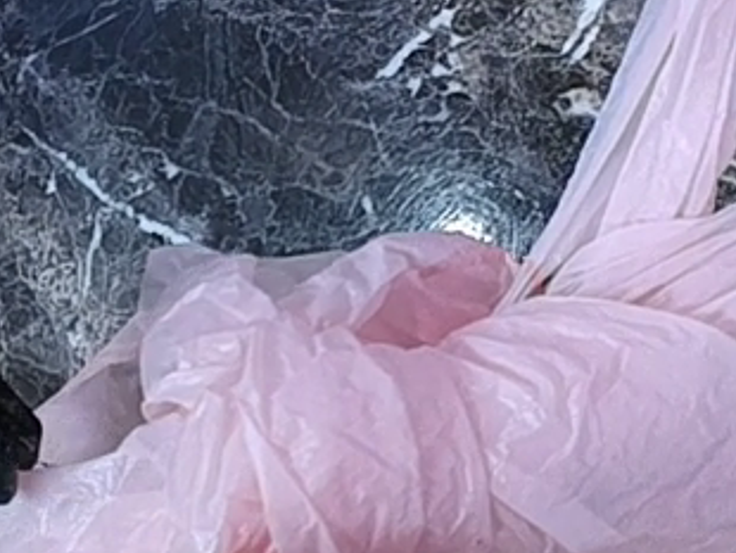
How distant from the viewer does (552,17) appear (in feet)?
0.915

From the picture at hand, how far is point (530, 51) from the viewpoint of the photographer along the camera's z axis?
0.917ft

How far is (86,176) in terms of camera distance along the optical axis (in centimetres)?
35.0

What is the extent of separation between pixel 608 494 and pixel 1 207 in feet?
1.108

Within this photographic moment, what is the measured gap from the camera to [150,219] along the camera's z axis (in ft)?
1.072

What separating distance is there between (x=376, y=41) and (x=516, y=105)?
0.066 meters

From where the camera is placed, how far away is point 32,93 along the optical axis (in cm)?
38.7

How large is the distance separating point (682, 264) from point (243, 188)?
213mm

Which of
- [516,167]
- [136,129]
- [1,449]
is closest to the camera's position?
[1,449]

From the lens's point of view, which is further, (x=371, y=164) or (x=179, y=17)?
(x=179, y=17)

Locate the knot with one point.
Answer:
[421, 383]

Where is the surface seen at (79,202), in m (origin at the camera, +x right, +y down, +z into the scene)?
(-0.129, -0.032, 0.346)

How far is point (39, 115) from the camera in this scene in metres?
0.379

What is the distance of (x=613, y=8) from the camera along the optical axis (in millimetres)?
269

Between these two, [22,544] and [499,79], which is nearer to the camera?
[22,544]

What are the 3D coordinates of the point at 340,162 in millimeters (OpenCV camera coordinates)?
(-10, -42, 297)

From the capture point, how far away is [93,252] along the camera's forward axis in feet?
1.096
